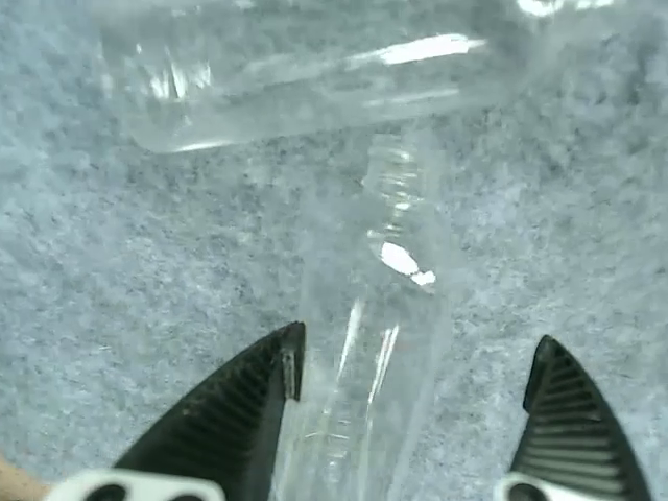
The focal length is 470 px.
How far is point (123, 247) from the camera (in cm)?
14.5
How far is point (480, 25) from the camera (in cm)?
12.1
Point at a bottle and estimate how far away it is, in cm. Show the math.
Position in the image: (203, 73)
Edges: (101, 76), (529, 76)
Span in pixels = 529 - 101 = 428 px
Real span ~ 11.5 cm
Depth = focal length * real span / span in pixels = 470 * 11.5 / 428 = 12.6 cm
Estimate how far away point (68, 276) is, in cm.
14.9
